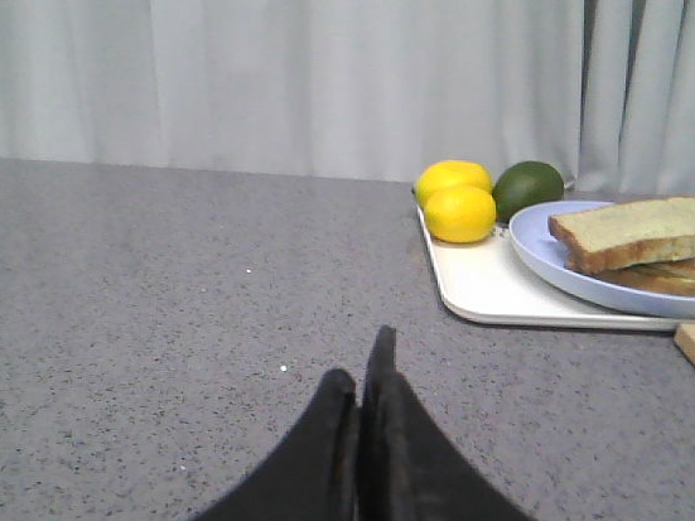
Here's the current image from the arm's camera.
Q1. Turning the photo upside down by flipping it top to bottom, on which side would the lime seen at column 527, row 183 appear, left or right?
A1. Right.

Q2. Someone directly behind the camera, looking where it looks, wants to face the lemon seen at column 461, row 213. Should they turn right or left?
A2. Right.

